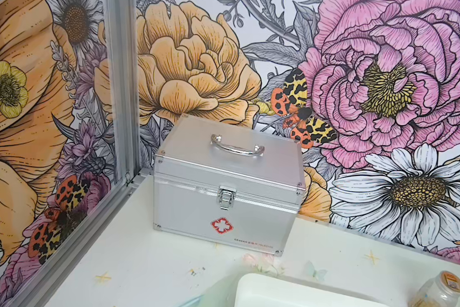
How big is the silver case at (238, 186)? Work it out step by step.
Real span: about 24.9 cm
Edge pixels: (154, 168), (302, 200)
Span in the image = sqrt((302 - 154)^2 + (200 - 168)^2) = 151 px
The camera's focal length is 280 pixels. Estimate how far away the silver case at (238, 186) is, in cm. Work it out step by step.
Distance from the camera = focal length * real span / span in the image = 280 * 24.9 / 151 = 46.2 cm
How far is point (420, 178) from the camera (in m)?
0.58
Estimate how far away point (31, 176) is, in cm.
41.3
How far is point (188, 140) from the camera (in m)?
0.50
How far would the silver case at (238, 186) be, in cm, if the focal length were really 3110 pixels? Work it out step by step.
Distance from the camera = focal length * real span / span in the image = 3110 * 24.9 / 151 = 512.8 cm
